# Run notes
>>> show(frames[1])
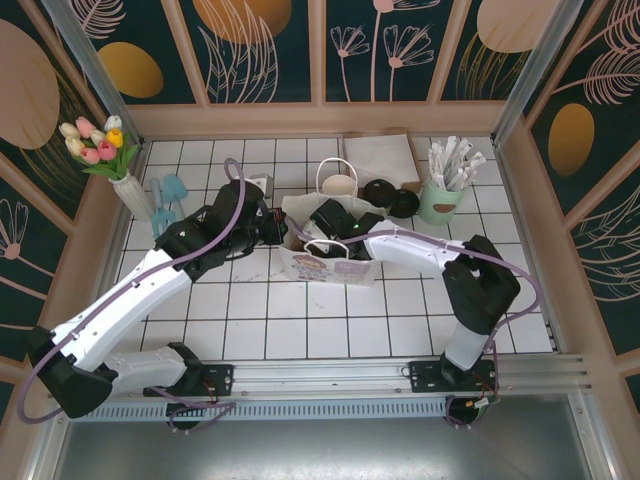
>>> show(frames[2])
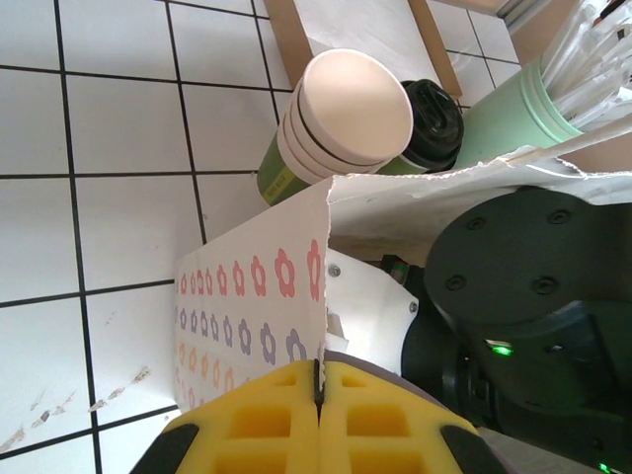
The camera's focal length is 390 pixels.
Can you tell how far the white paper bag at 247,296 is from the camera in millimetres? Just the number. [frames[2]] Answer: 149
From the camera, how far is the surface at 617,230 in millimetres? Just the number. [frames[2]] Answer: 109
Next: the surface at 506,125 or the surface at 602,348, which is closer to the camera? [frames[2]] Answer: surface at 602,348
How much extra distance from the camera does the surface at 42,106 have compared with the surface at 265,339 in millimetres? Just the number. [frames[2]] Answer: 198
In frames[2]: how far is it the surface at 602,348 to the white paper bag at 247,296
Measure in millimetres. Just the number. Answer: 117
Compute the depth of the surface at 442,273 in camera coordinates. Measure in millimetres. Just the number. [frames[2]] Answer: 136
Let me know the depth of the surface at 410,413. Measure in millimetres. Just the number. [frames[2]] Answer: 68
